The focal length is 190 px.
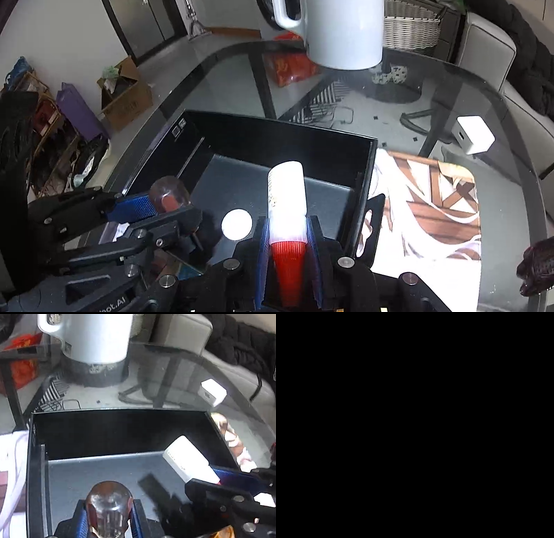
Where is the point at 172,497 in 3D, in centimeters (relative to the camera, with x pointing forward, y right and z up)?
(18.3, 3.7, -7.2)

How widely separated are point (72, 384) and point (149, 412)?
178 mm

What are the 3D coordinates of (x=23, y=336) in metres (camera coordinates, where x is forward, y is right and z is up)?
(0.704, -0.510, 0.450)

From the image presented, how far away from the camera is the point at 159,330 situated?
3.128 feet

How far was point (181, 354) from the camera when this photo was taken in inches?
20.29

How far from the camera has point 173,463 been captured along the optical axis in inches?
5.98

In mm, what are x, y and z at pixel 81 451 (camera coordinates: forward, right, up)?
(187, -58, -26)

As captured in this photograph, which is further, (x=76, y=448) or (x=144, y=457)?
(x=144, y=457)

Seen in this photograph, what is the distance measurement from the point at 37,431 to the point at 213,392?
31.8 cm

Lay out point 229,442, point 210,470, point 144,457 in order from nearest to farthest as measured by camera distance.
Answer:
point 210,470 < point 144,457 < point 229,442

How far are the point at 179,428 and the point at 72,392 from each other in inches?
6.91

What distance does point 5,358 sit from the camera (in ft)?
1.077

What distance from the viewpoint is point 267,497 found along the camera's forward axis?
234 mm

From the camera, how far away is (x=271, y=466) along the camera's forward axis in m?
0.138

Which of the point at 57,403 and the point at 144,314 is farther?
the point at 144,314

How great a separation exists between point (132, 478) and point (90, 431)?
66 mm

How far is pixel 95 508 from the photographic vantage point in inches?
3.82

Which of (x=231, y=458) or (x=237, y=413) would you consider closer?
(x=231, y=458)

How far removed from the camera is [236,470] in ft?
0.463

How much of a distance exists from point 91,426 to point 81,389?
0.473 ft

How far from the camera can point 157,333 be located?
0.998 metres

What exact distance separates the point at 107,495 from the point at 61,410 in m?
0.085

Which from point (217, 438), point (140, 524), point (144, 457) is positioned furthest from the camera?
point (144, 457)
